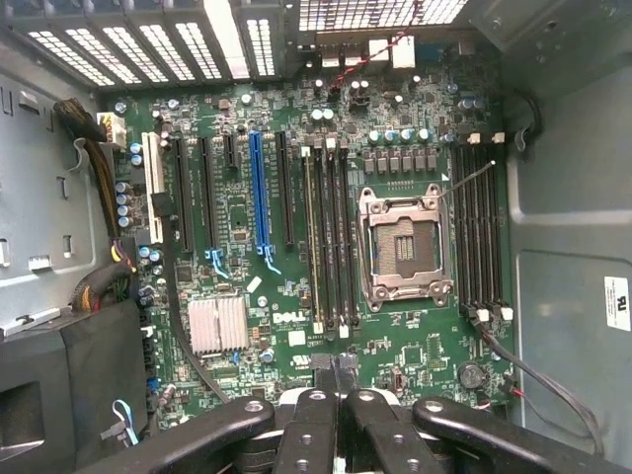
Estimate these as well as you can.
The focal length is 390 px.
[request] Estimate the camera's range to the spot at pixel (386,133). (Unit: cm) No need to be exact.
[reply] Approx. 32 cm
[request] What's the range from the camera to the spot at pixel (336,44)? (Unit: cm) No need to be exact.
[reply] Approx. 30 cm
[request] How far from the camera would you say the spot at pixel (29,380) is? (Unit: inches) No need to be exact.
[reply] Approx. 7 in
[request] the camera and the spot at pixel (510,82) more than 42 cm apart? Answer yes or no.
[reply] No
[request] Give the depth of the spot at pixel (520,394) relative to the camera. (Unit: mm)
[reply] Approx. 316 mm
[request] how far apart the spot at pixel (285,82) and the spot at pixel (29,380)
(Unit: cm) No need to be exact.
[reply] Approx. 26 cm
